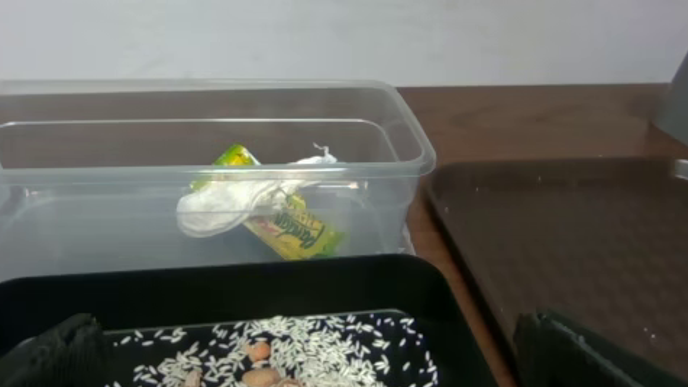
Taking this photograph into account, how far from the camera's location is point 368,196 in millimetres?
280

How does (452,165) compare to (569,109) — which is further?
(569,109)

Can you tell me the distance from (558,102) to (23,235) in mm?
606

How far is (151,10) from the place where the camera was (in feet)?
1.693

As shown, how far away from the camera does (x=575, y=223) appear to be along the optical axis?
0.406 meters

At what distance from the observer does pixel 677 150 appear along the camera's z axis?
538 millimetres

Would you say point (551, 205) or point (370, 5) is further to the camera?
point (370, 5)

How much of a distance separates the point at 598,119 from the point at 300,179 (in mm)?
473

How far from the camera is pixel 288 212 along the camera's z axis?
10.90 inches

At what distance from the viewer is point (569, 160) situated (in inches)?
18.54

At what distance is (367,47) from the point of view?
592 mm

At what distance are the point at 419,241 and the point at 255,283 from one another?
0.468ft

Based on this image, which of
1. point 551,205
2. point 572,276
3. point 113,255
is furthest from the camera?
point 551,205

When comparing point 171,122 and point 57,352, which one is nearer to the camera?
point 57,352

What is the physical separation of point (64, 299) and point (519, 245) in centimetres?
32.0

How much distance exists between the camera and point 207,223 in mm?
272

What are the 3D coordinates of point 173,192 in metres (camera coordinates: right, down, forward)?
(-0.095, -0.001, 0.255)

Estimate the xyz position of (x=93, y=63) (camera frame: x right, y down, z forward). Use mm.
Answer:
(-302, -157, 535)

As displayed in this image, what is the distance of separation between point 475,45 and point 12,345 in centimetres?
58.3

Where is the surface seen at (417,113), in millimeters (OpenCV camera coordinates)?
(87, -96, 567)

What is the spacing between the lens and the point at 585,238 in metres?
0.392

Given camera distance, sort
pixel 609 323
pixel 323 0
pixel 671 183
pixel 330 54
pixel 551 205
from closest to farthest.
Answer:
pixel 609 323 → pixel 551 205 → pixel 671 183 → pixel 323 0 → pixel 330 54

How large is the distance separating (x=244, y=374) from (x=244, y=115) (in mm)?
196
